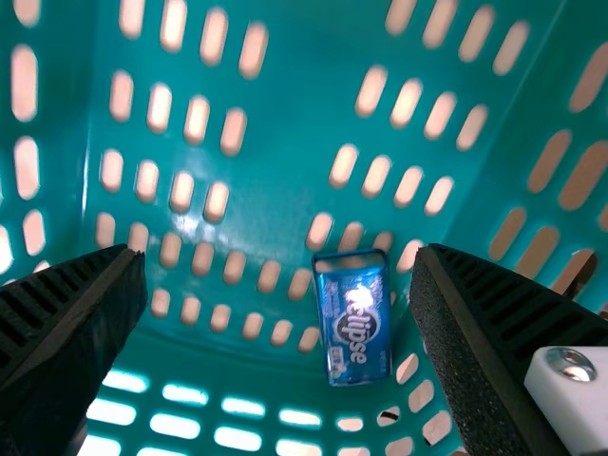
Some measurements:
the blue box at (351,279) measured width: 1.4 inches
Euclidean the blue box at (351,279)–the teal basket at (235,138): 3.6 inches
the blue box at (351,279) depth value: 7.4 inches
